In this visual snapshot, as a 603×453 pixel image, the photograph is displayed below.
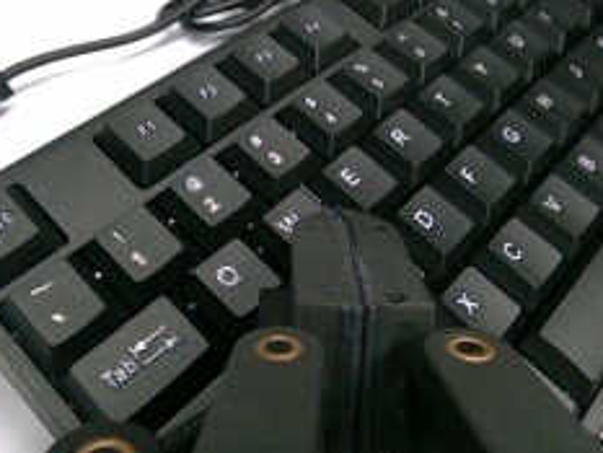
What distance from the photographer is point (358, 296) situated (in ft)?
0.256

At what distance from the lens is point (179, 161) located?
129 mm

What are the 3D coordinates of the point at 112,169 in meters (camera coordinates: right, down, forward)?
(-0.042, -0.013, 0.125)

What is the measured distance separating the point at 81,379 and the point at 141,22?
123 mm

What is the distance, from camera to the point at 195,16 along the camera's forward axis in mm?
170

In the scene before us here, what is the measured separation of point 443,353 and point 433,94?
9.6 centimetres

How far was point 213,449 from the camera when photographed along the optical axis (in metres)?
0.053

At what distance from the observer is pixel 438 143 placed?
140 millimetres

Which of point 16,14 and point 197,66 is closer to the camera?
point 197,66

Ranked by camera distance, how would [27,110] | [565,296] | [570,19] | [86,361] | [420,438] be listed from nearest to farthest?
1. [420,438]
2. [86,361]
3. [565,296]
4. [27,110]
5. [570,19]

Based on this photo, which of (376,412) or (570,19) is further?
(570,19)

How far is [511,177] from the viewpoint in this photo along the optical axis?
0.138 meters

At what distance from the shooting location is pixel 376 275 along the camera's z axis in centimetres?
8.3

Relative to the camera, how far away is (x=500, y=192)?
0.445 feet

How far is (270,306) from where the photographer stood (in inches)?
3.47

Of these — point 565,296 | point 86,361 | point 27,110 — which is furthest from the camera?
point 27,110

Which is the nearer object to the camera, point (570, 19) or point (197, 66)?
point (197, 66)

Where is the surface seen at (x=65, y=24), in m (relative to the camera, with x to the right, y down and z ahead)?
(-0.074, -0.063, 0.173)

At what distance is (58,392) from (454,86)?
12.0cm

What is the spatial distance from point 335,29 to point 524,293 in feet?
0.280

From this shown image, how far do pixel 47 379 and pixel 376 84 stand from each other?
0.338ft

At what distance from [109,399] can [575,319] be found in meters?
0.097

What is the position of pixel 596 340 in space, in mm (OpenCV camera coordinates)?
(63, 24, 121)
